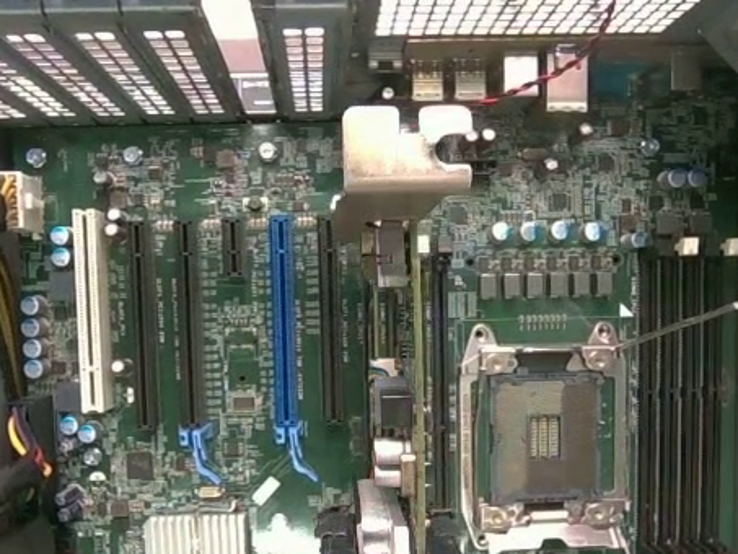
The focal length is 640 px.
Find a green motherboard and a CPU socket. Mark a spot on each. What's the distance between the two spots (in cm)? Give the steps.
Green motherboard: pixel (237, 378), depth ≈ 28.5 cm
CPU socket: pixel (544, 429), depth ≈ 29.0 cm
Offset across the image ≈ 14.0 cm
Depth offset = 29.0 - 28.5 = 0.5 cm
Distance = √(offset across the image² + depth offset²) = √(14.0² + 0.5²) = 14.0 cm
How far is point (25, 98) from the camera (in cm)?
23.9
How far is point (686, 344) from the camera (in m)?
0.29
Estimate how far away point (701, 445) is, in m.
0.29
